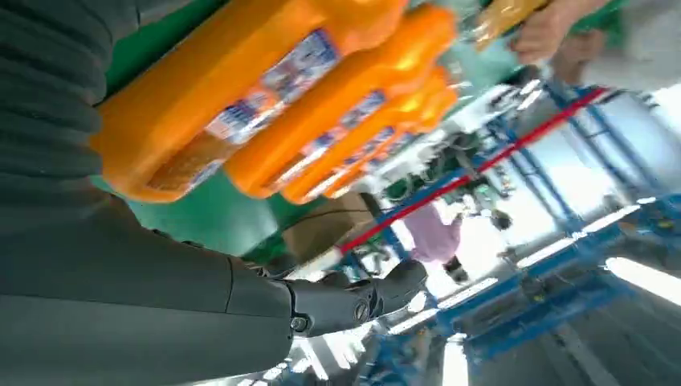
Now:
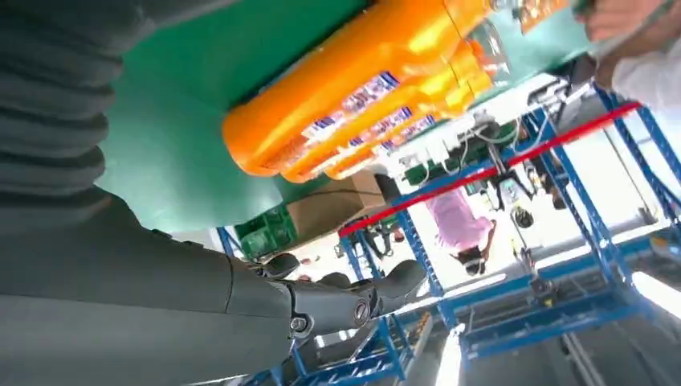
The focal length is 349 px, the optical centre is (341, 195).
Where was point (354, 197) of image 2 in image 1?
[344, 216]
